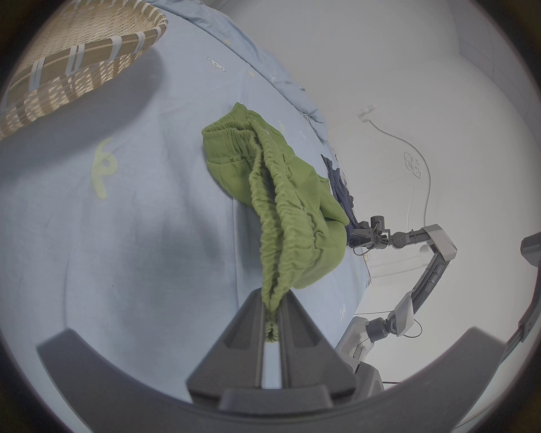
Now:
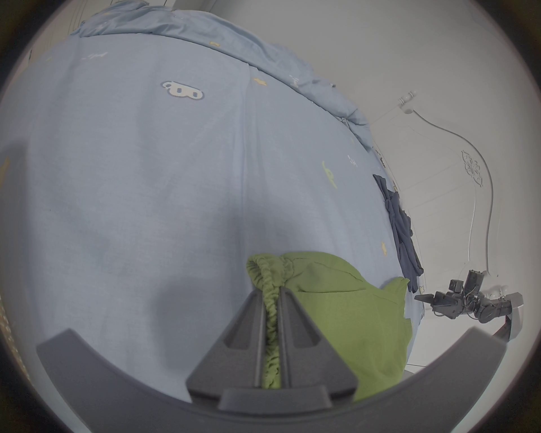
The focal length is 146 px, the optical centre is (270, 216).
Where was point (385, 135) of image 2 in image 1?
[342, 137]
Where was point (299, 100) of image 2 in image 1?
[273, 91]
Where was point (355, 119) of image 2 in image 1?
[315, 117]
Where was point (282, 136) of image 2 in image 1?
[258, 100]
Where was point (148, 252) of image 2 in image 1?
[210, 100]
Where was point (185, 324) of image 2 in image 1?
[217, 121]
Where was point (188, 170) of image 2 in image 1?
[222, 91]
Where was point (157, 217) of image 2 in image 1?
[213, 95]
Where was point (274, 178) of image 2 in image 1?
[253, 110]
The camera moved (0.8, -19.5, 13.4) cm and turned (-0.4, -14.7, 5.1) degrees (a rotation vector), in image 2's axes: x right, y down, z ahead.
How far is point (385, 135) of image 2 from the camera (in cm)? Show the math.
In image 1: (342, 137)
Lens distortion: too large to triangulate
Depth by eye ≈ 82.8 cm
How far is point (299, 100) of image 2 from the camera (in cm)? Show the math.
In image 1: (273, 91)
Lens distortion: too large to triangulate
Depth by eye ≈ 32.1 cm
